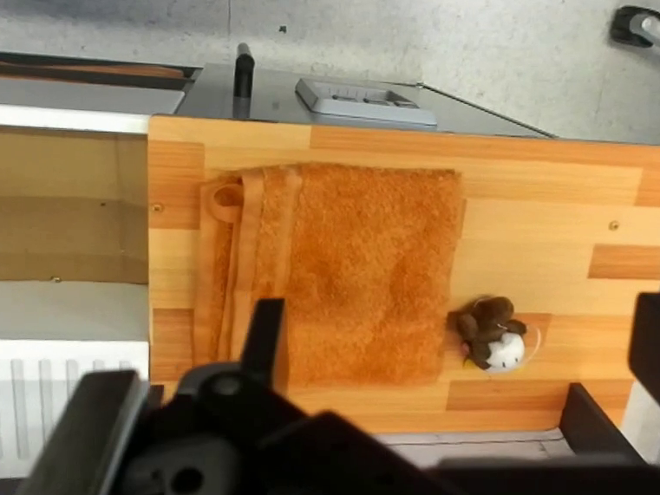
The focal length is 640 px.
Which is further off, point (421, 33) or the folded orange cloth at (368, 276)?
point (421, 33)
